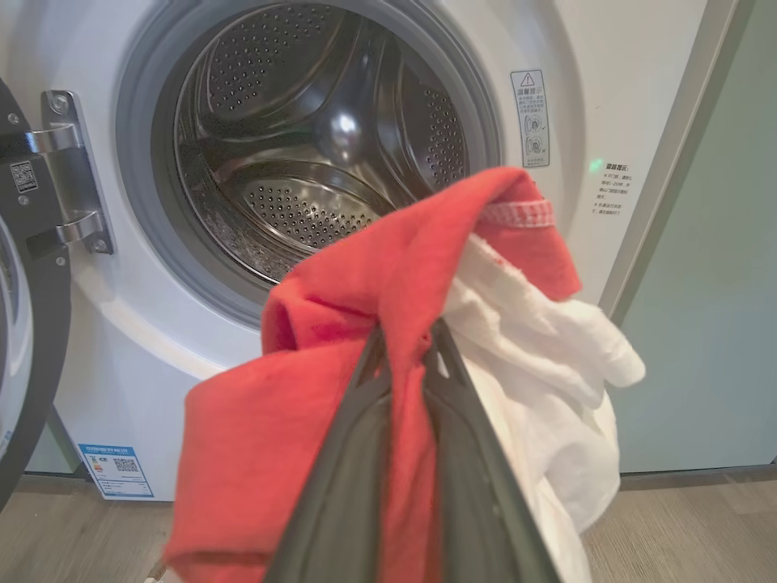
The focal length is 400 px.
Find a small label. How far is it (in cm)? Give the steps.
Location: (527, 79)
Endpoints: (526, 70), (539, 166)
Apparent size = sqrt((539 - 526)^2 + (166 - 70)^2) = 97 px
Real size: about 8.0 cm
Depth = focal length * real size / apparent size = 400 * 8.0 / 97 = 33.0 cm
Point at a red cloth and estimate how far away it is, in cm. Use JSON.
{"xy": [376, 278], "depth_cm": 10.1}
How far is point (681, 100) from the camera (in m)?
0.334
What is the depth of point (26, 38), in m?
0.277
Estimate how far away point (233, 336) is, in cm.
43.1
